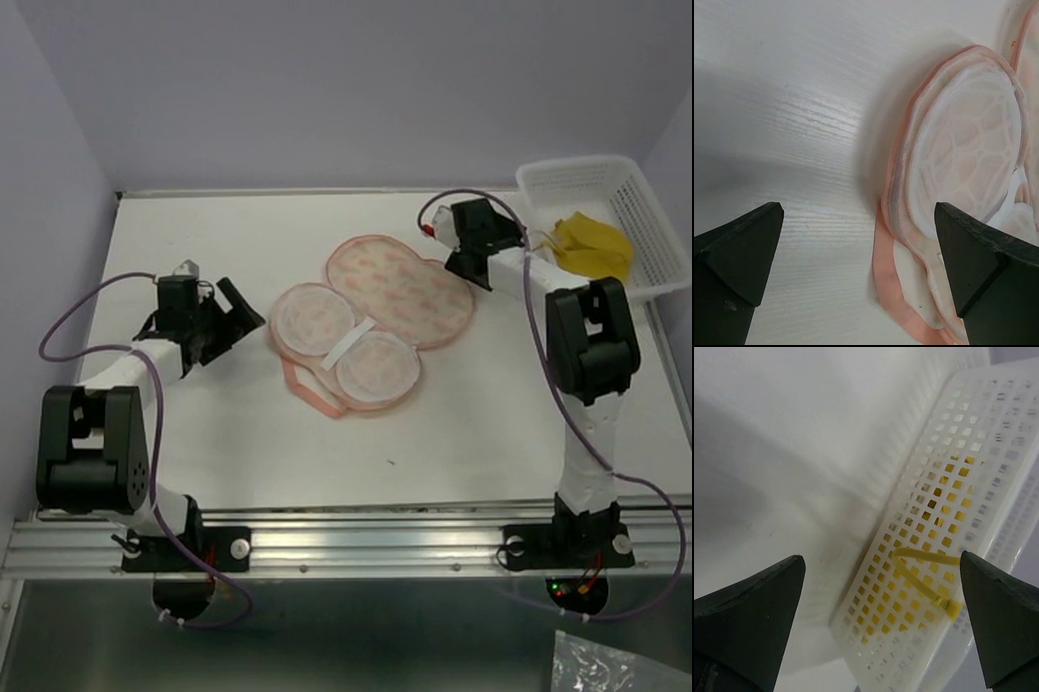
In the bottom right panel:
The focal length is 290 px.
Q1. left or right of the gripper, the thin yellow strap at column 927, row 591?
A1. right

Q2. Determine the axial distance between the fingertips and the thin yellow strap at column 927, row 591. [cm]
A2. 1.2

